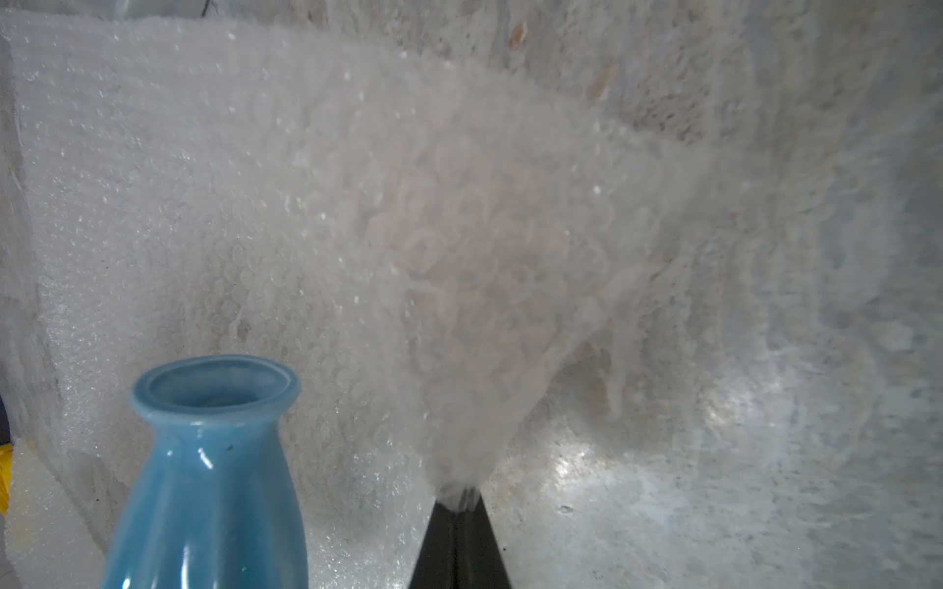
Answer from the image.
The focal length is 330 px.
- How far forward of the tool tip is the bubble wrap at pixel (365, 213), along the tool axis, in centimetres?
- The bubble wrap at pixel (365, 213): 6.5 cm.
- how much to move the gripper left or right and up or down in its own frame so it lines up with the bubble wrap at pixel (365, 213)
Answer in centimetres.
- It's 3.7 cm left and 6.2 cm up.
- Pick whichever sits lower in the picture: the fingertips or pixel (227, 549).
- Pixel (227, 549) is lower in the picture.
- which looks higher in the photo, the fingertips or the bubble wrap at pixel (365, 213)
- The bubble wrap at pixel (365, 213) is higher in the photo.
